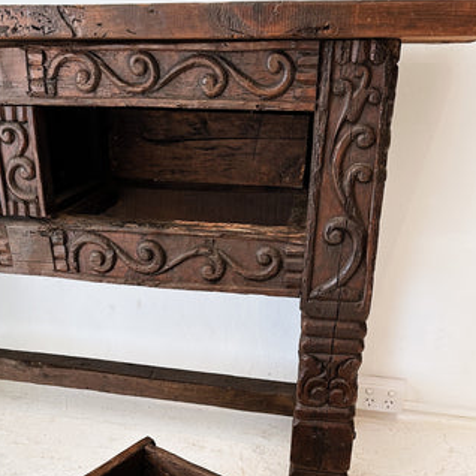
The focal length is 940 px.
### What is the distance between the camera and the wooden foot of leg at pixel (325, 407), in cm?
163.9

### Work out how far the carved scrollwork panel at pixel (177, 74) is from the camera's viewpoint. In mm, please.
1453

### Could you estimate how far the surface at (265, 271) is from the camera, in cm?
155.9

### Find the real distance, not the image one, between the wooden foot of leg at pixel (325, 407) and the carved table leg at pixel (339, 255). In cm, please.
28.1

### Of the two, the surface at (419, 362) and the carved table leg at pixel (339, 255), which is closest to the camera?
carved table leg at pixel (339, 255)

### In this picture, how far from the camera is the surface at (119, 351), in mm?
2188

